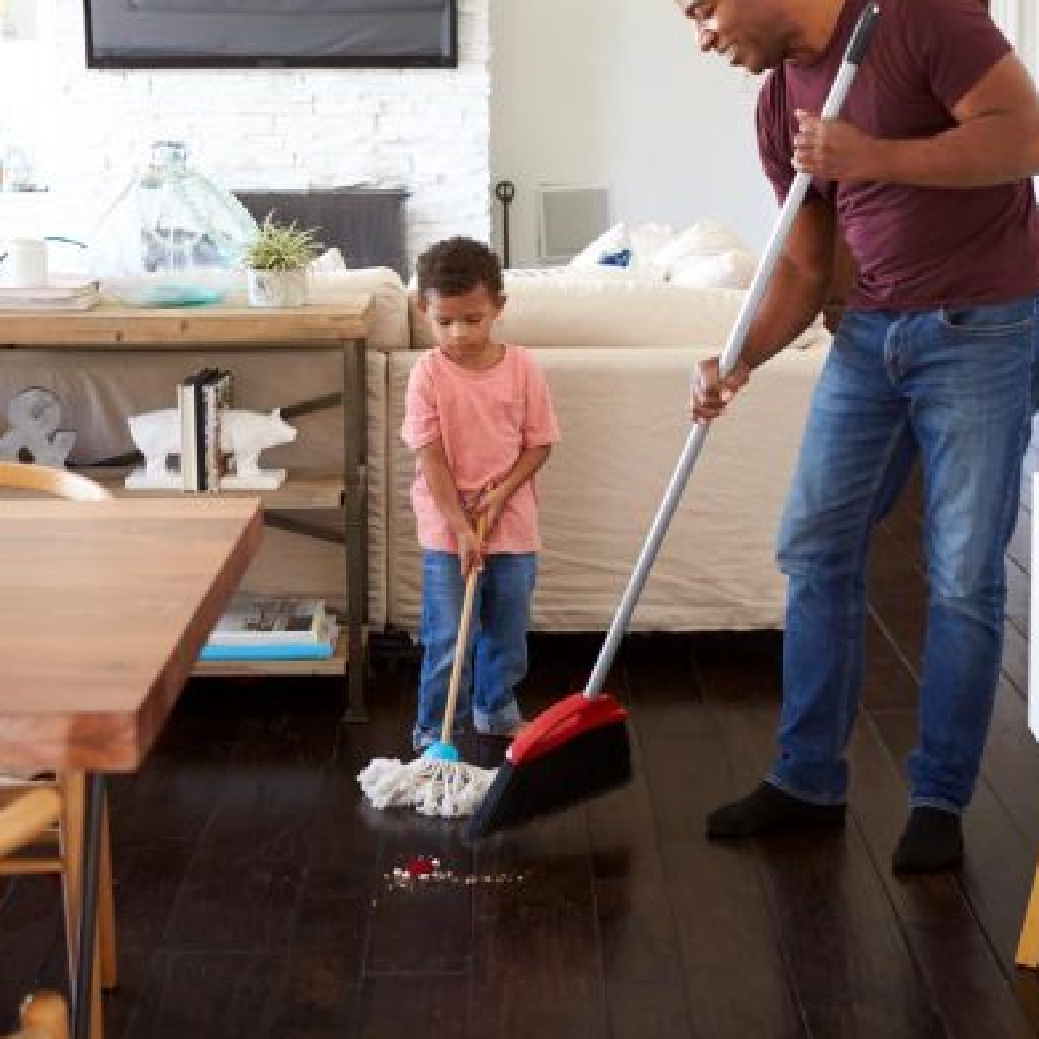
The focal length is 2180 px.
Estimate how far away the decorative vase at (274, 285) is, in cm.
412.1
